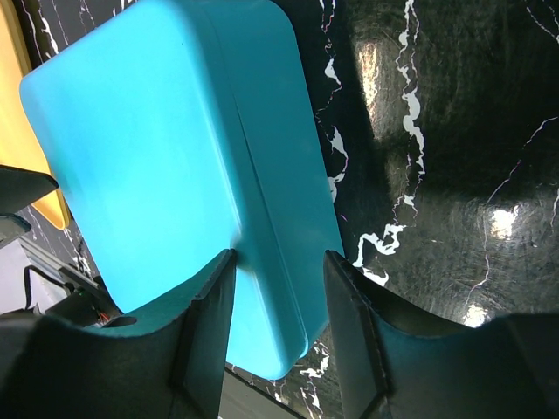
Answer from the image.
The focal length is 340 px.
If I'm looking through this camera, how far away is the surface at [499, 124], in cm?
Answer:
13.0cm
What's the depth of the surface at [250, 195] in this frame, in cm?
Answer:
13.9cm
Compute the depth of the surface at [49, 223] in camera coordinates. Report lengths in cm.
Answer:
54.3cm
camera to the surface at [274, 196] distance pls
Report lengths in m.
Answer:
0.148m
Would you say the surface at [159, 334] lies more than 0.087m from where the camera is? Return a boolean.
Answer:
False
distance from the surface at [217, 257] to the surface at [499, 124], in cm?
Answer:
12.0cm
